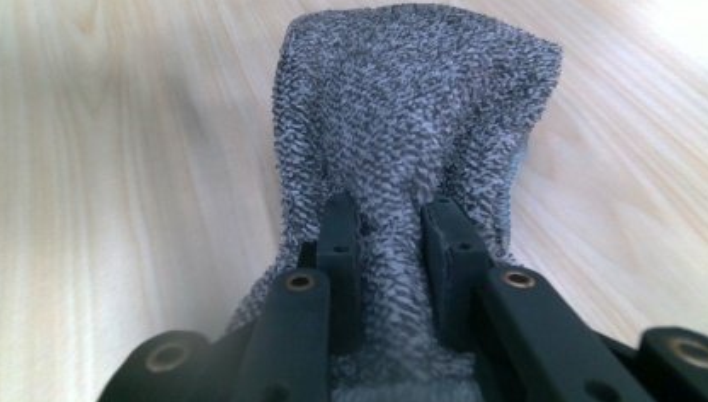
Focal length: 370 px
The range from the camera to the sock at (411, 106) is 9.4 centimetres.
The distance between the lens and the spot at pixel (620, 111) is 15.5 centimetres.
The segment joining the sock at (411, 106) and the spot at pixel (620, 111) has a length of 11.6 centimetres.
